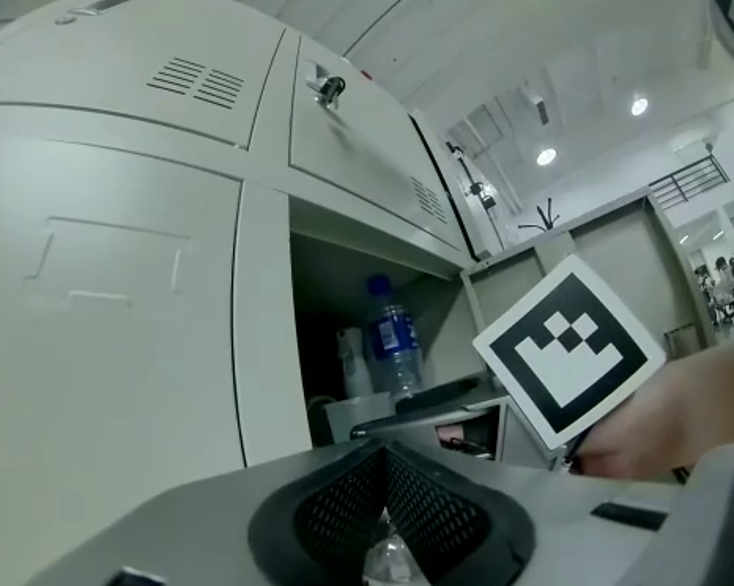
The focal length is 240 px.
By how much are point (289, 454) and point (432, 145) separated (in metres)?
0.543

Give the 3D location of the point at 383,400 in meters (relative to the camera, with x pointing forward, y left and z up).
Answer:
(0.217, -0.015, -0.106)

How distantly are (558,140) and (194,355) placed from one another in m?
6.282

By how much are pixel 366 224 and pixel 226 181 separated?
4.21 inches

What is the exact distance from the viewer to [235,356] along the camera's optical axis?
0.297 feet

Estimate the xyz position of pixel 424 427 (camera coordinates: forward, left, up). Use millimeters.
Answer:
(119, -32, -76)

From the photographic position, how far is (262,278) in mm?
114

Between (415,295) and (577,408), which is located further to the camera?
(415,295)

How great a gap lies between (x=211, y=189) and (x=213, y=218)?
1.9 cm

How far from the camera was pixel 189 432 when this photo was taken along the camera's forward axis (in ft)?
0.219

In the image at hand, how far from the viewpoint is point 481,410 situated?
0.102 m

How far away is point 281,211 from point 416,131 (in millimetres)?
469

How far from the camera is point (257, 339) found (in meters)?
0.100

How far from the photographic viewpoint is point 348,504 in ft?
0.208

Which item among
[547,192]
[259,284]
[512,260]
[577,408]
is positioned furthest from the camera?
[547,192]

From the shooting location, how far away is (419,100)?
1265 millimetres

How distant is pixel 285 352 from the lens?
0.106 meters

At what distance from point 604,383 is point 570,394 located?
15 mm

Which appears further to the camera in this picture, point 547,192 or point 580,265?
point 547,192

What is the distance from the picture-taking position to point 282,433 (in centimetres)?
8.8

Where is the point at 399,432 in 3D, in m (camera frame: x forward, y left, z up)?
(0.128, -0.019, -0.084)

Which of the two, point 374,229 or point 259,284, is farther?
point 374,229

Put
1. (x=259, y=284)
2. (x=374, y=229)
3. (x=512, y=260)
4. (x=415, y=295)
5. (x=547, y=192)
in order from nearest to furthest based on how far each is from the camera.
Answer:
(x=259, y=284) < (x=374, y=229) < (x=512, y=260) < (x=415, y=295) < (x=547, y=192)
